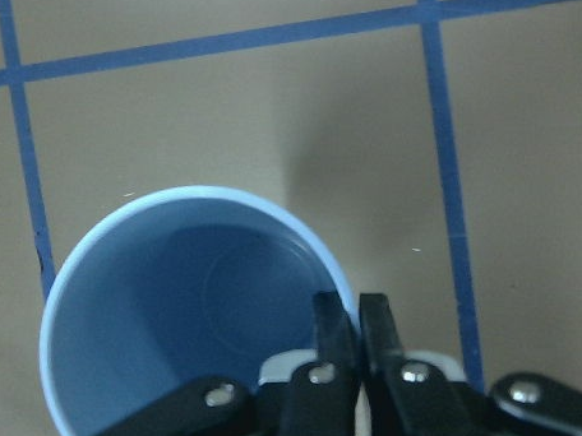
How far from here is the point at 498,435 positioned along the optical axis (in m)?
0.102

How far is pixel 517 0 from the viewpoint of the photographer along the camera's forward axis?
0.288 meters

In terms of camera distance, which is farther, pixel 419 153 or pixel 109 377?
pixel 419 153

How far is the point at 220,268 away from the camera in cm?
25.9

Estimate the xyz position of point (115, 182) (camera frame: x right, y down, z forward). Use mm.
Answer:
(-100, -20, 344)

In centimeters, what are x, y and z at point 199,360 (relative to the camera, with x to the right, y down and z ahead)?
(-3.6, 5.6, 24.1)

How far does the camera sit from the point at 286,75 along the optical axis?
31.5 cm

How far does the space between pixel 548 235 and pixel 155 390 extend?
0.677 ft

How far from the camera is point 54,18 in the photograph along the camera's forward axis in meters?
0.335

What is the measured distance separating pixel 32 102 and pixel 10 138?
2.6cm

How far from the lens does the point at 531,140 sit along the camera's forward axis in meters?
0.298

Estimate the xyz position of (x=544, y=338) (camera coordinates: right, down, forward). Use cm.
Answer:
(13.3, 6.3, 31.3)

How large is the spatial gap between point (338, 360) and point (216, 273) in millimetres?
144

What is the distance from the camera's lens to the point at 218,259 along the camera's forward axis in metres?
0.259

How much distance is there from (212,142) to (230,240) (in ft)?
0.308

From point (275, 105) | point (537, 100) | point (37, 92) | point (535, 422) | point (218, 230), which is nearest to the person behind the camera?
point (535, 422)

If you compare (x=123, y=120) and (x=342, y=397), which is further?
(x=123, y=120)

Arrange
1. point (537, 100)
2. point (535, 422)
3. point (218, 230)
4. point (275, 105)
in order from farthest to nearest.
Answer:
point (275, 105)
point (537, 100)
point (218, 230)
point (535, 422)

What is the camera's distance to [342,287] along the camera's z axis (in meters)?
0.155

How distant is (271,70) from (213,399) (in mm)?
237

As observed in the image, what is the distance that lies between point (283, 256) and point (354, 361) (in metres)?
0.133

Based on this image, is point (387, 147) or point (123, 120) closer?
point (387, 147)

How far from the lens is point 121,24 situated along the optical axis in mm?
328
